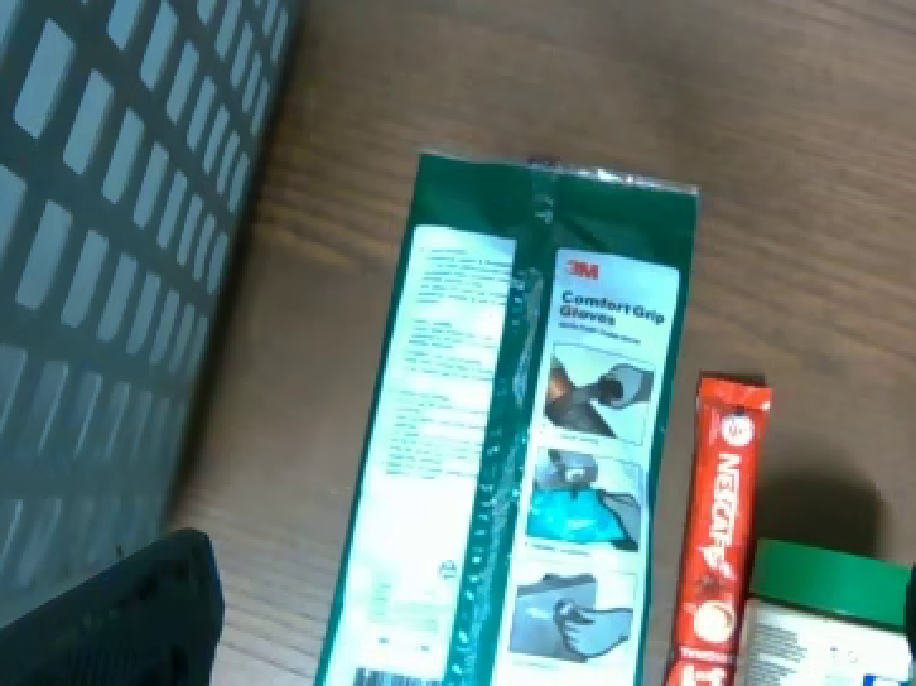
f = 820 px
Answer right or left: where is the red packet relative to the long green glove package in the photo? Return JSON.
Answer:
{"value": "right"}
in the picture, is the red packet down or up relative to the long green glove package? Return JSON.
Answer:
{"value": "up"}
